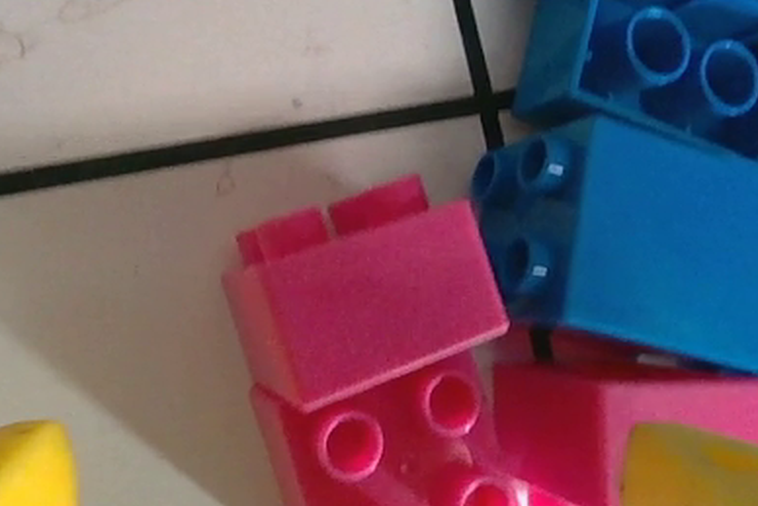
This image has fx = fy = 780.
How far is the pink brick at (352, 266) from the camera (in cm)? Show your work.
Actual size ≈ 2.4 cm
Edge pixels: (333, 207), (389, 377)
Size in pixels = √((389 - 333)² + (377 - 207)²) = 179 px
Depth = focal length · actual size / size in pixels = 780 · 2.4 / 179 = 10.5 cm
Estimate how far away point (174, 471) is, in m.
0.121
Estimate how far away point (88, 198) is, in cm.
12.3
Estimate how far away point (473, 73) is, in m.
0.146
